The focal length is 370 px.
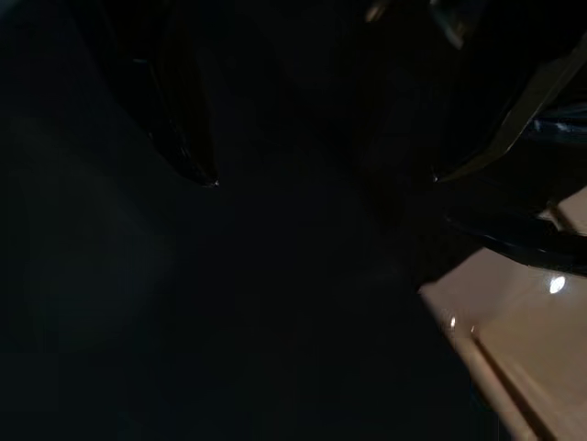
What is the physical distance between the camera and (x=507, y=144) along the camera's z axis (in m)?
0.083

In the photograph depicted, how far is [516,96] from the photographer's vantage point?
0.071 m

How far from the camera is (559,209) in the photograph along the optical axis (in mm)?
956
